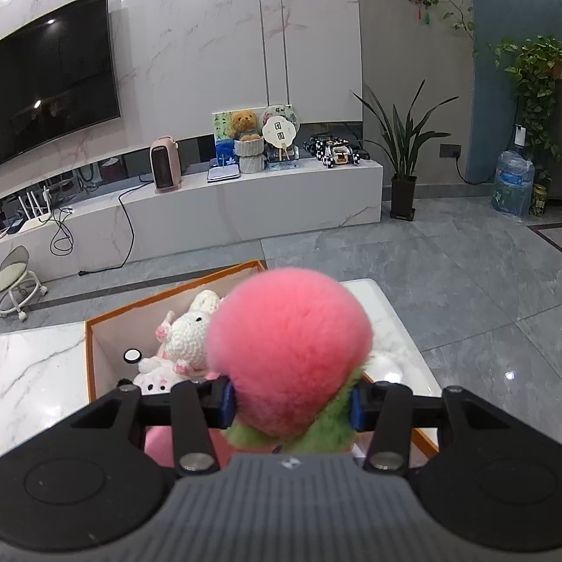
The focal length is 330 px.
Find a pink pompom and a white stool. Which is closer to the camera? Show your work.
Pink pompom: at (289, 334), depth: about 10.2 cm
White stool: at (16, 276), depth: about 110.9 cm
Depths: 10.2 < 110.9
Closer to the camera: pink pompom
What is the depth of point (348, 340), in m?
0.104
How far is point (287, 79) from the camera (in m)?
1.340
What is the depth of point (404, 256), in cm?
135.4
